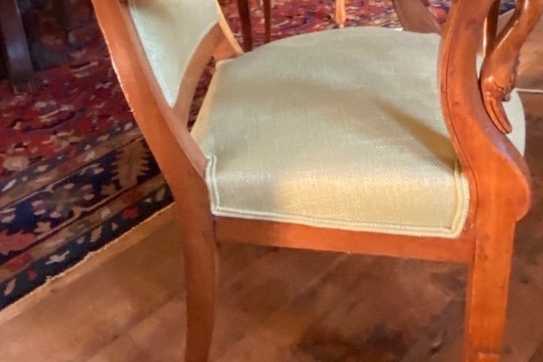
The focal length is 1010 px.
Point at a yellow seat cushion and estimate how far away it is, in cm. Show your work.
Location: (336, 134)
Edges: (197, 121), (522, 146)
Span in pixels = sqrt((522 - 197)^2 + (146 - 121)^2) = 326 px
True span: about 45.8 cm
Depth = focal length * true span / span in pixels = 1010 * 45.8 / 326 = 141.9 cm
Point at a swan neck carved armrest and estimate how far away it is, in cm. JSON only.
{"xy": [492, 80], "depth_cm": 129.0}
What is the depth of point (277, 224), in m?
1.42
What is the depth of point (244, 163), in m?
1.40
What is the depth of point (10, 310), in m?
1.81
